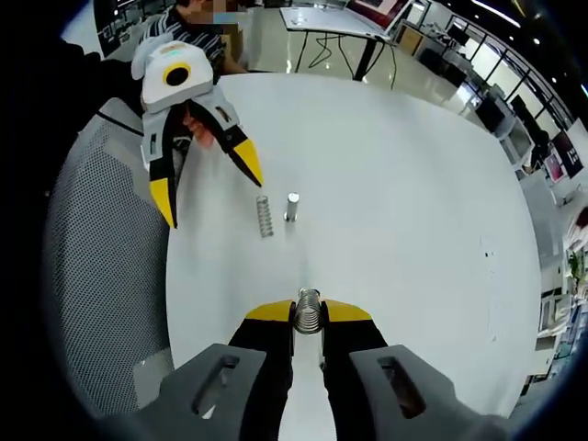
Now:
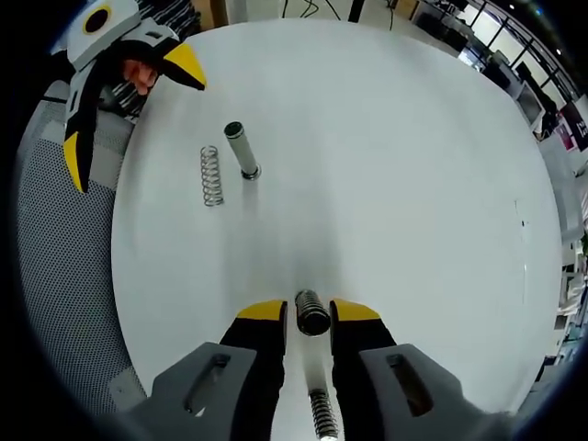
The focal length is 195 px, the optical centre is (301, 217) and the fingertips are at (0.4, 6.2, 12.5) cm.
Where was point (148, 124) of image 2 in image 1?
[201, 167]
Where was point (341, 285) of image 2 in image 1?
[343, 294]
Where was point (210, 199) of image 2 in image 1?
[264, 232]
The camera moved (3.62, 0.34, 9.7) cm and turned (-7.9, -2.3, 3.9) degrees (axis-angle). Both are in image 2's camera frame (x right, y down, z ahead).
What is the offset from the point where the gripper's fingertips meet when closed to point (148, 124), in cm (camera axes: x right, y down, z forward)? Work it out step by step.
Match in image 1: (201, 167)
Lens distortion: too large to triangulate
Estimated depth ~ 16.6 cm
Right of the camera ~ -19.2 cm
Down from the camera ~ -11.7 cm
Offset = (right, down, depth) - fingertips = (-19.2, -11.7, 16.6) - (0.4, 6.2, 12.5) = (-19.6, -17.9, 4.1) cm
Between the fingers? no
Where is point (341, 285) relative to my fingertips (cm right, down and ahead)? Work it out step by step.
Match in image 1: (343, 294)
Lens distortion: too large to triangulate
Estimated depth ~ 13.5 cm
Right of the camera ~ 2.9 cm
Down from the camera ~ 5.0 cm
Offset = (right, down, depth) - fingertips = (2.9, 5.0, 13.5) - (0.4, 6.2, 12.5) = (2.5, -1.2, 1.0) cm
Between the fingers? maybe
